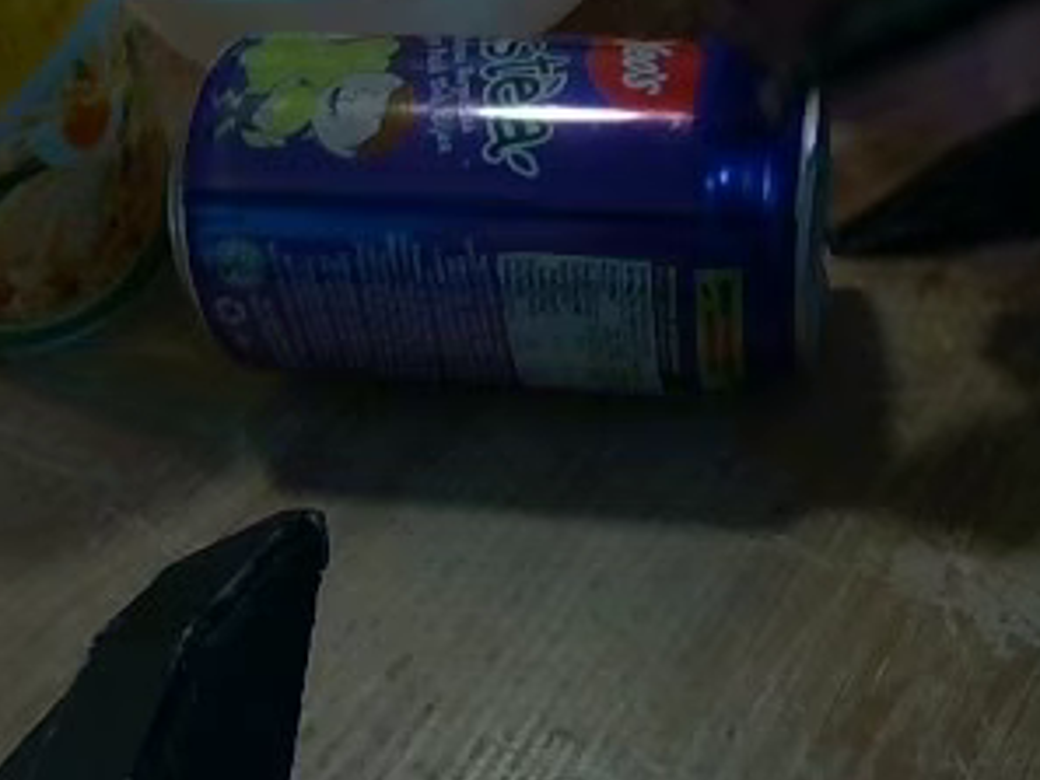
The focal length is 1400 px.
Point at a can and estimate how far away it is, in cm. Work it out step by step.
Location: (562, 211)
Edges: (173, 213), (821, 213)
Size in the image = 821 - 173 = 648 px
True size ≈ 11.6 cm
Distance = focal length × true size / size in the image = 1400 × 11.6 / 648 = 25.1 cm
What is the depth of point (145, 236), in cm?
30.5
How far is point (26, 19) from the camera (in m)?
0.25
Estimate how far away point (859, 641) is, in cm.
23.8
